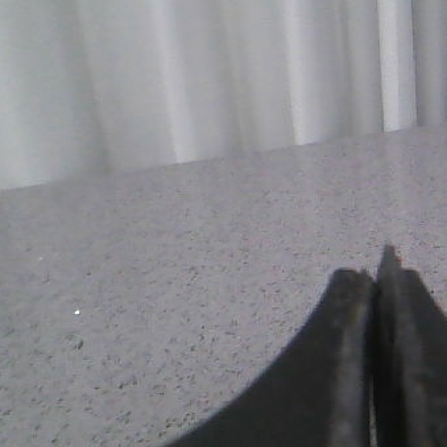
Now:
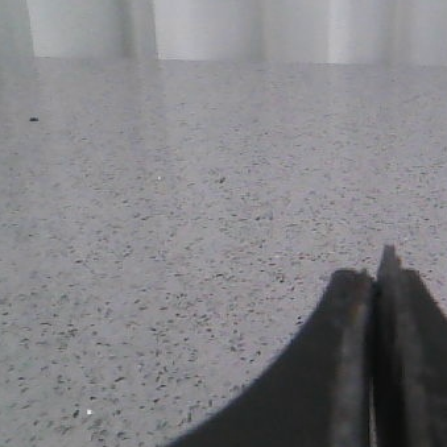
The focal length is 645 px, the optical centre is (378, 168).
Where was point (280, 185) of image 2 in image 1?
[140, 335]
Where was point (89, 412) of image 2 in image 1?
out of view
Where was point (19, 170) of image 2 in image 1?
out of view
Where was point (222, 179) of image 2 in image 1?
[81, 341]
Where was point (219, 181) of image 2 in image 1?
[78, 344]
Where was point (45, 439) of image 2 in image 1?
out of view
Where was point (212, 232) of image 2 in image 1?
[78, 411]
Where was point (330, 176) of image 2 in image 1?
[188, 312]
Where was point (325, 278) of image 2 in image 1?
hidden
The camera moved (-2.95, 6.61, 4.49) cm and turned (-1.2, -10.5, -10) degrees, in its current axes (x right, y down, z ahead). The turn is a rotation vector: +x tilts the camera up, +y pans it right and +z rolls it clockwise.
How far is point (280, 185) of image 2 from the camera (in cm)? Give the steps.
Same point in image 1: (140, 335)
Lens distortion: small
With the camera's turn undone = (140, 335) rotated by (1.2, 10.5, 10) degrees = (245, 281)
Shift in y = 281 − 185 = 96 px
Pixels from centre = 281 − 168 = 113 px
Depth = (focal length × move down − pixels from centre × move ahead) ÷ shift = (645 × 6.61 − 113 × 4.49) ÷ 96 = (4263.45 − 507.37) ÷ 96 = 3756.08 ÷ 96 = 39.1 cm
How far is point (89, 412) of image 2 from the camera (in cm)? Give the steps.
Same point in image 1: out of view, so can't triangulate
Estimated depth ≈ 21.6 cm
